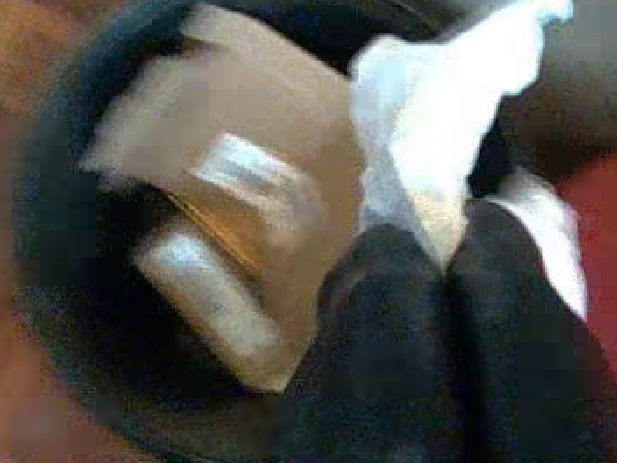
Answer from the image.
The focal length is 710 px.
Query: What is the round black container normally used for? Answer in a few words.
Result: Holding rubbish
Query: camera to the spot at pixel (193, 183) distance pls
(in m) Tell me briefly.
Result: 0.503 m from the camera.
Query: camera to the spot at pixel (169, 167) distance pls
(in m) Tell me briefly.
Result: It's 0.502 m away.
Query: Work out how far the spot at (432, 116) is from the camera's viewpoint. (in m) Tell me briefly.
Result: The depth is 0.091 m.
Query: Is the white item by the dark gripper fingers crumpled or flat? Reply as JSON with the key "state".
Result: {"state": "crumpled"}
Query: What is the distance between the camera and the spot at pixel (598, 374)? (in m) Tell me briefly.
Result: Approximately 0.061 m.
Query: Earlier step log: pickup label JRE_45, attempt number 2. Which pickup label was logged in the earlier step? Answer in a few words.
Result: JRE_45
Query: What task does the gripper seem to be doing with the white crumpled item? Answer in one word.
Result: Disposal
